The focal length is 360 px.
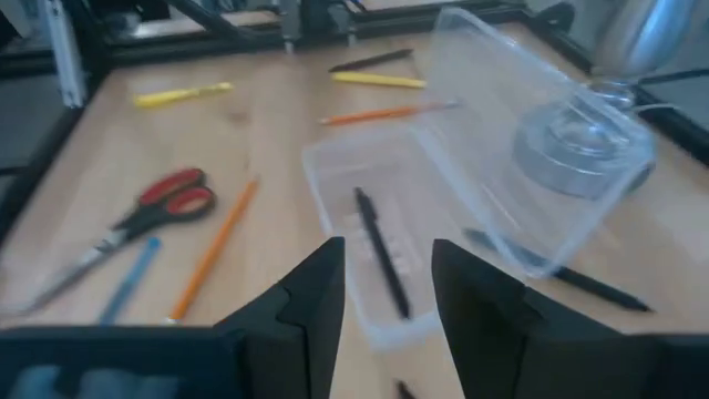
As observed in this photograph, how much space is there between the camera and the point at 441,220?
345mm

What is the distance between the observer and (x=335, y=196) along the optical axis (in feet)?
1.217

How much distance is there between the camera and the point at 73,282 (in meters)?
0.310

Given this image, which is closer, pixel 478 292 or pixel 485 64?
pixel 478 292

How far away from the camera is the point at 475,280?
0.249 feet

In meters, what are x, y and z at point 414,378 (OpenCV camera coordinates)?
(0.042, 0.124, 0.249)

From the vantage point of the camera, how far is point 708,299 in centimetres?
28.0

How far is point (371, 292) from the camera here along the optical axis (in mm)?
295

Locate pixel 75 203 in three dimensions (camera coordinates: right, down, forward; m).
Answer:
(-0.296, 0.003, 0.377)

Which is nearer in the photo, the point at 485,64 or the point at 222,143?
the point at 222,143

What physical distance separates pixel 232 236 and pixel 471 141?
289mm

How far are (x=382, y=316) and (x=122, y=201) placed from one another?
29.8 centimetres

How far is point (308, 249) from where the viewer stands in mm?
326

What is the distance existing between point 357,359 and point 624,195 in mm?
310

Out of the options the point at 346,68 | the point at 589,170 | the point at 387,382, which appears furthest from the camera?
the point at 346,68

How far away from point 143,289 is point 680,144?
578 millimetres

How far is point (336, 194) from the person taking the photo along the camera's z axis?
0.372m

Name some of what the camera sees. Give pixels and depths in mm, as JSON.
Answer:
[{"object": "black pen", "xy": [378, 249], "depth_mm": 318}]
